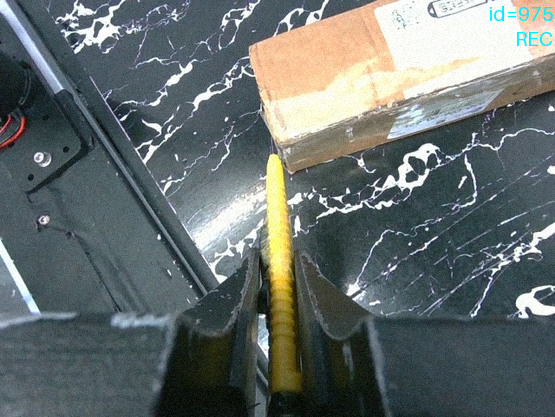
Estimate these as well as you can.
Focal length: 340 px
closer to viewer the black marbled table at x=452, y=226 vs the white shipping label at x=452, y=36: the white shipping label
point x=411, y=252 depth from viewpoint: 10.1 inches
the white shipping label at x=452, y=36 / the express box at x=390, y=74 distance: 1.7 inches
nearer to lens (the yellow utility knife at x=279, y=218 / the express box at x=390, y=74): the yellow utility knife
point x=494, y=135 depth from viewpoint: 10.3 inches
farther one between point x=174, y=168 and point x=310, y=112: point x=174, y=168
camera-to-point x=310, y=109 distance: 8.1 inches
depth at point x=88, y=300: 11.0 inches
